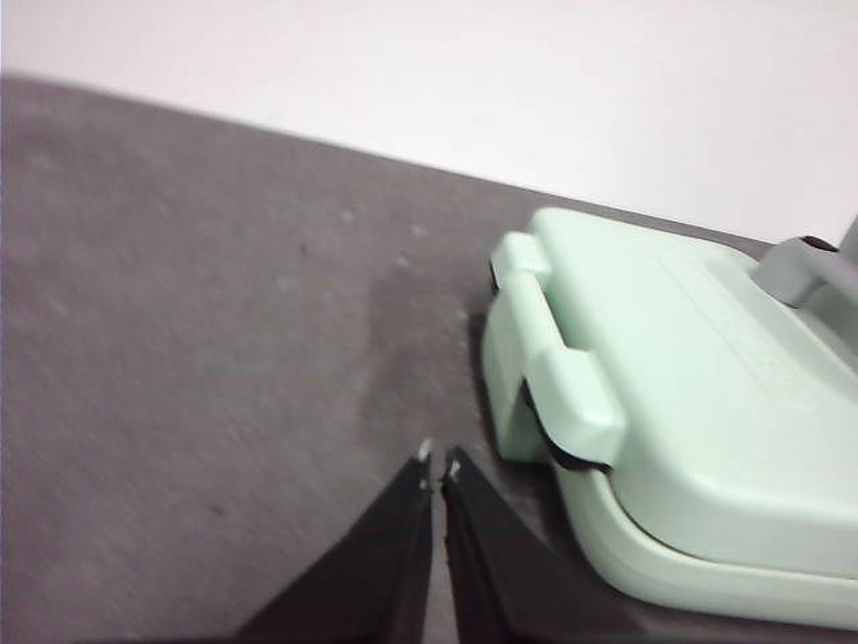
<question>What about the lid at (728, 408), within 0.23 m of the jaw tips?</question>
<answer>yes</answer>
